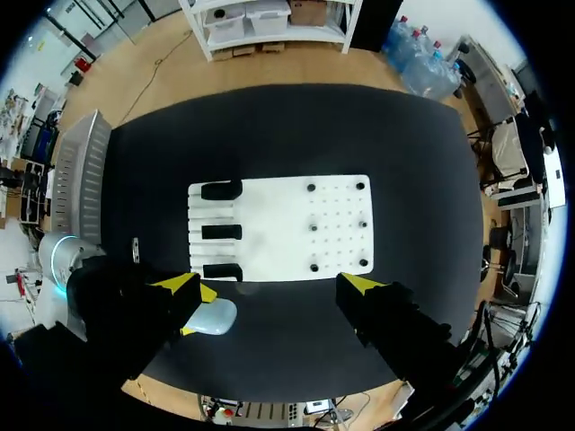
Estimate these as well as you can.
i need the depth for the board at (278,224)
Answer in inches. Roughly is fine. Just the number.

11

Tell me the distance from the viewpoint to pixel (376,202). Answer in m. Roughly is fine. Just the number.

0.28

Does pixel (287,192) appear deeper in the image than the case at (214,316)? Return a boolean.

True

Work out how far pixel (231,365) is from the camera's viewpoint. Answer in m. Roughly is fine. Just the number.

0.27

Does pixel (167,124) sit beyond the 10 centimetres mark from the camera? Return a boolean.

True

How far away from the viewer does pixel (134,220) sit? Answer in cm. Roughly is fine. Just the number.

30

